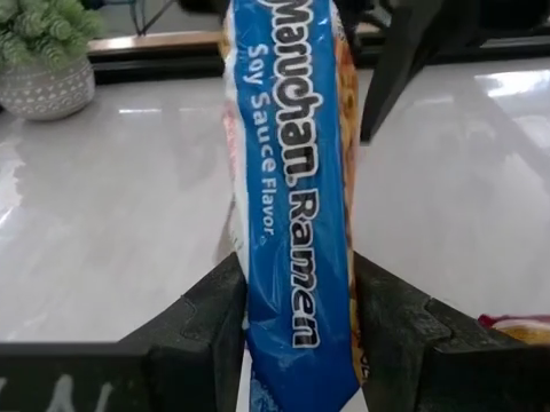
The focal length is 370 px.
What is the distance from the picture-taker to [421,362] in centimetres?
6.1

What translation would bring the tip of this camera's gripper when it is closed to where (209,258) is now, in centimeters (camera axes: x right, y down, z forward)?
(-4.4, 1.0, 10.6)

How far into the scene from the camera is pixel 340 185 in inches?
3.47

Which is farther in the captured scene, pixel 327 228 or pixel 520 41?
pixel 520 41

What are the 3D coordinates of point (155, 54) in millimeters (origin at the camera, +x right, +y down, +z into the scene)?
(-148, -187, 451)

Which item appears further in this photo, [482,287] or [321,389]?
[482,287]

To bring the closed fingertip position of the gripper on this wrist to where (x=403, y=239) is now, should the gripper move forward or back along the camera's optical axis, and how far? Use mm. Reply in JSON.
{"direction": "forward", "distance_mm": 108}

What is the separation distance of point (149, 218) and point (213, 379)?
19.9 centimetres

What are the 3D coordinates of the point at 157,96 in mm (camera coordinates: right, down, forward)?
(-125, -116, 389)

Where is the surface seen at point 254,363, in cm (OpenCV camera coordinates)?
(-0.5, 3.7, 8.7)

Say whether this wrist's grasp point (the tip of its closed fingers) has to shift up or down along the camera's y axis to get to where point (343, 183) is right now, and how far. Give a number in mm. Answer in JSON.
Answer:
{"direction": "up", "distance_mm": 25}

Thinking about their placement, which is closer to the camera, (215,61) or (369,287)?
(369,287)

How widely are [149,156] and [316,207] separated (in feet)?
0.809

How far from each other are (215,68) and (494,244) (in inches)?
12.97

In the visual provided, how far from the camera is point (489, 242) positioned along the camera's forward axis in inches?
8.36

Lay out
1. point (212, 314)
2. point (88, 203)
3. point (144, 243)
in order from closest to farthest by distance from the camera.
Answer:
point (212, 314) → point (144, 243) → point (88, 203)

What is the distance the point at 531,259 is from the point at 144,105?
0.346 m

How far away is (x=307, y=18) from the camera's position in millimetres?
95

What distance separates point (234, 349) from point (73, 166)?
0.904 feet

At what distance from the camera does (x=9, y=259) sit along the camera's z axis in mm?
224

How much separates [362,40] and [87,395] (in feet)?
1.481

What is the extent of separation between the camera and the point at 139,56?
450mm

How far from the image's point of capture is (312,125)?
0.091 meters

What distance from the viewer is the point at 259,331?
0.086 m

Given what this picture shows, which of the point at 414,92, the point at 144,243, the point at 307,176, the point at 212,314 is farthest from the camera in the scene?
the point at 414,92

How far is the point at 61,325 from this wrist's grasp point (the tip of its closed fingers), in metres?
0.146

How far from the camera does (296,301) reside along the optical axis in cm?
8.5
